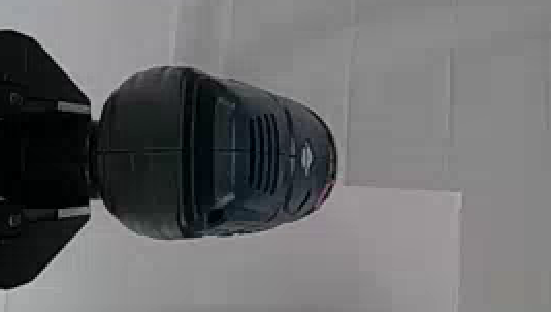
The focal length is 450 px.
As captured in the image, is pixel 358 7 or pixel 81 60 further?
pixel 358 7

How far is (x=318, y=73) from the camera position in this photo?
1004 mm

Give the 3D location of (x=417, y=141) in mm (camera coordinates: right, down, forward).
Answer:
(317, -32, 1000)

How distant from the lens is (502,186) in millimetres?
998

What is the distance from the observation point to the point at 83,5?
1.708 feet

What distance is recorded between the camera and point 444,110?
100.9 cm

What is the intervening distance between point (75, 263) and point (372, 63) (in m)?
0.80

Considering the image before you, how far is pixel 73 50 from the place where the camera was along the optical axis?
0.50 meters

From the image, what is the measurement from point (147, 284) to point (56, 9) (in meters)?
0.30

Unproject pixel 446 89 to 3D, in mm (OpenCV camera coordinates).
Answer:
(387, -149, 1013)

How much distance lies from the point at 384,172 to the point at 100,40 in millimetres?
654

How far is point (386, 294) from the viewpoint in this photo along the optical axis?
0.40 m

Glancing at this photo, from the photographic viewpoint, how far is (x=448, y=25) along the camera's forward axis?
3.367ft

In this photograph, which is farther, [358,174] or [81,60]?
[358,174]

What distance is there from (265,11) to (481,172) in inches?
23.86

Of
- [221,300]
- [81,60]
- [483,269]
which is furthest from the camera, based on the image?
[483,269]

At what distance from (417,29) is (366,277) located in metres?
0.78

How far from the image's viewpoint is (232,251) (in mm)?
398

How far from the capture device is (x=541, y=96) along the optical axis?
102.1cm

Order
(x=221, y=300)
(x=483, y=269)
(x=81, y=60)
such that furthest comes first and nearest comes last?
(x=483, y=269) → (x=81, y=60) → (x=221, y=300)

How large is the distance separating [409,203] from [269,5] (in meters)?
0.73

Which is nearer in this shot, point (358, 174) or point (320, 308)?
point (320, 308)

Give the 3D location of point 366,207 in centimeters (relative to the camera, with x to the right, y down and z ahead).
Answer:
(8.2, 4.7, 40.3)
